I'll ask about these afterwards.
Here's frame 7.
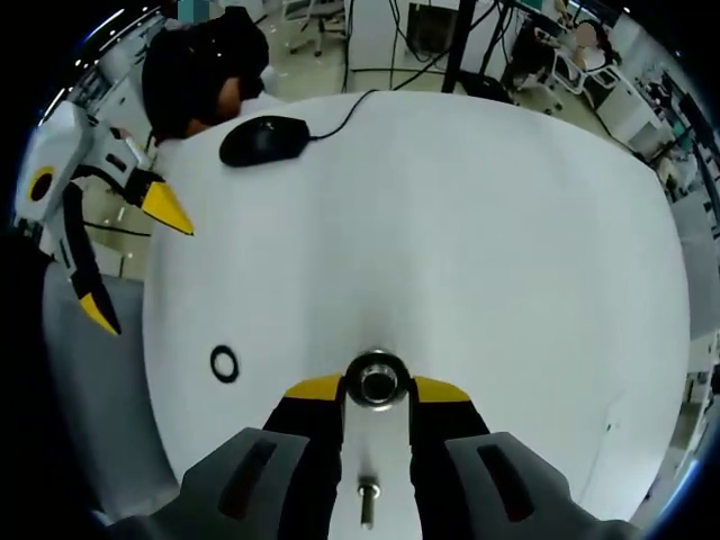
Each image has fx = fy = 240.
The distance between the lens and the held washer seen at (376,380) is 12.1 cm.
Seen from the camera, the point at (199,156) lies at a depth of 23.5 cm.
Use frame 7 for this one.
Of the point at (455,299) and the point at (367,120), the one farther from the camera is the point at (367,120).
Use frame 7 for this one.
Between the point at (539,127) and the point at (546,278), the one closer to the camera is the point at (546,278).
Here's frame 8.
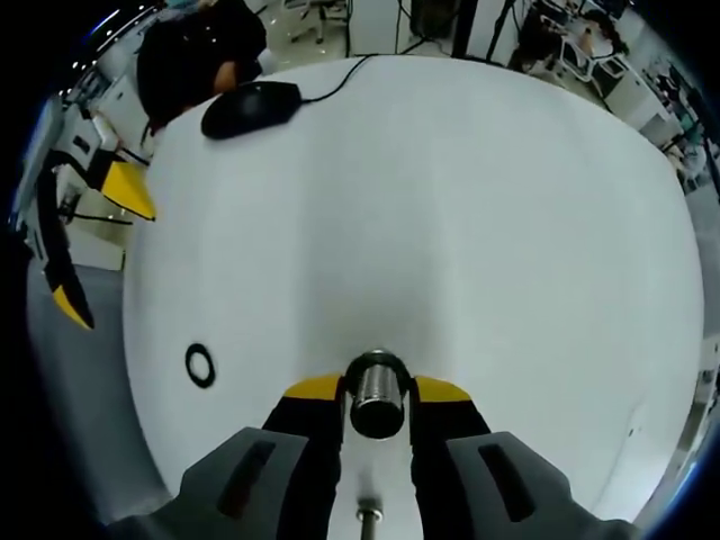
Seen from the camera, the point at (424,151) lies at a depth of 16.0 cm.
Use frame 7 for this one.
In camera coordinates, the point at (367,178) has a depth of 21.3 cm.
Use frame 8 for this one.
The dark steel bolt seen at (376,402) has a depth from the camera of 7.3 cm.
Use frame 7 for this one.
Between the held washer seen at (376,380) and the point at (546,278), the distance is 19.0 cm.
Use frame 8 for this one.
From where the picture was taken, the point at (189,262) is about 15.7 cm away.
